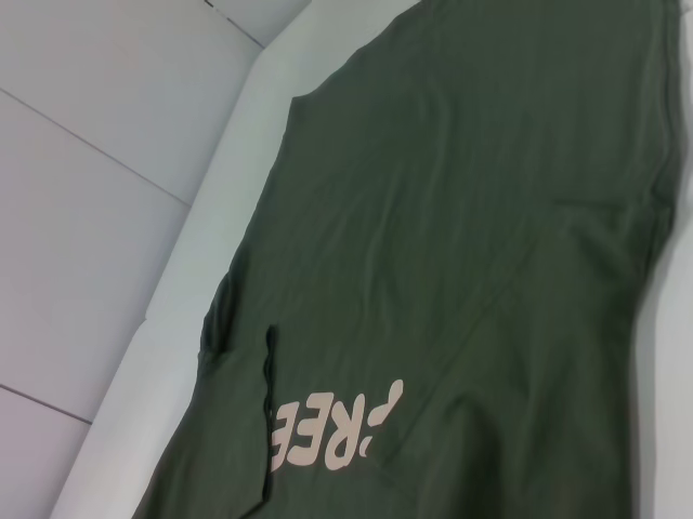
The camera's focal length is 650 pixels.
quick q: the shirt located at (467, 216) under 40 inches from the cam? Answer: yes
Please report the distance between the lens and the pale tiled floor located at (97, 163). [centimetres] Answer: 105.5 centimetres
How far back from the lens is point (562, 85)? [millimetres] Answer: 435 millimetres
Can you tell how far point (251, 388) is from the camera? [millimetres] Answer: 577 millimetres
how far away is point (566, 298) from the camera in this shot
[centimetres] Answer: 33.1 centimetres
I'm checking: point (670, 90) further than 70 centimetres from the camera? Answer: no
